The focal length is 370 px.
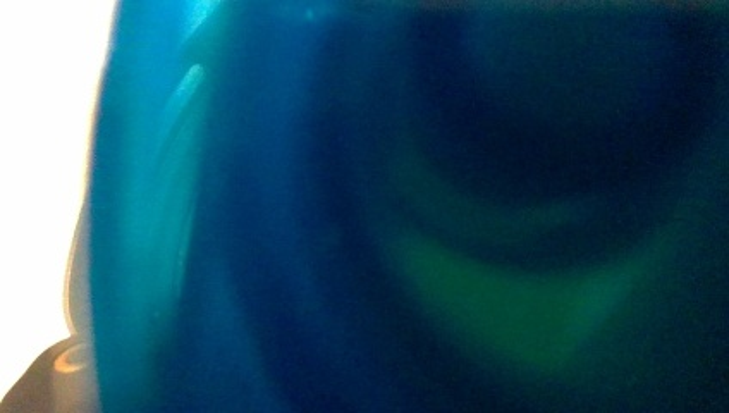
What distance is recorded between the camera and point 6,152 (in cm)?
23.5

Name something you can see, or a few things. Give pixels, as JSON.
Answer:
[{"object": "blue jar", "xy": [344, 224]}]

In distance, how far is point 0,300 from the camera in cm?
21.2
